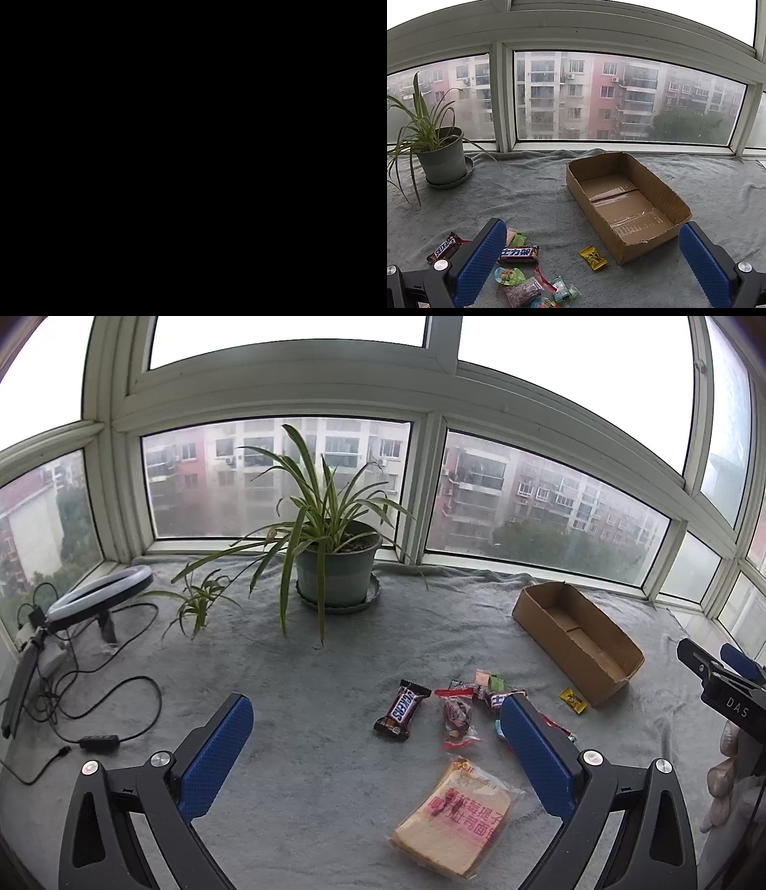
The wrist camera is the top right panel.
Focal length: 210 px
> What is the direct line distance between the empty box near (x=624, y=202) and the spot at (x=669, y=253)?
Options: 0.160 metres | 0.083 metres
0.160 metres
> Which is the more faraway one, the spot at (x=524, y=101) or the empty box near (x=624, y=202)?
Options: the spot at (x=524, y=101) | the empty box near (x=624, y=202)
the spot at (x=524, y=101)
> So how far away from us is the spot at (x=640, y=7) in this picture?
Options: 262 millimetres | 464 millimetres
464 millimetres
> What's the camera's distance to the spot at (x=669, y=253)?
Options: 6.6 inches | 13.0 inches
13.0 inches
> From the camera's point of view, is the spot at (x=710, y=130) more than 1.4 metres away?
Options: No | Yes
No
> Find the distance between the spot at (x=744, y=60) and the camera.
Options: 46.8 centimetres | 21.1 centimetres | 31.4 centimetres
46.8 centimetres
